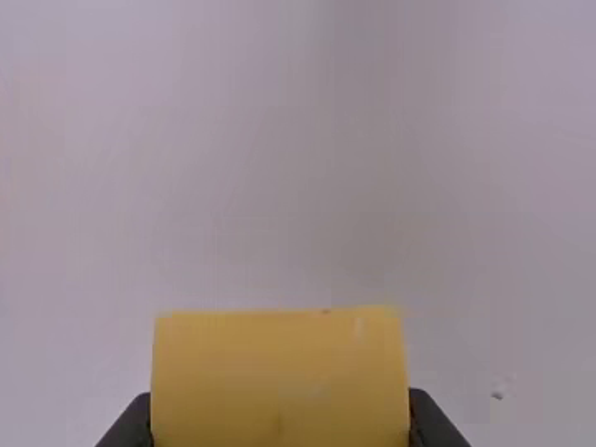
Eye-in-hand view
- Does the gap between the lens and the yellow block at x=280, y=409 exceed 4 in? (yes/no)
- No.
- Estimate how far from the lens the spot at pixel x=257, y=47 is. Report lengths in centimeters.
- 15.3 cm.
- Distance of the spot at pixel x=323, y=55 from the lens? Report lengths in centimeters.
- 15.2 cm.
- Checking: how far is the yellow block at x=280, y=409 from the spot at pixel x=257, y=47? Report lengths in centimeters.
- 9.7 cm.
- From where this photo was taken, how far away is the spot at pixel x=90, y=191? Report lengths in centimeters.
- 16.9 cm.
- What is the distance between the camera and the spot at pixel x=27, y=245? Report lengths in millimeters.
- 176 mm.
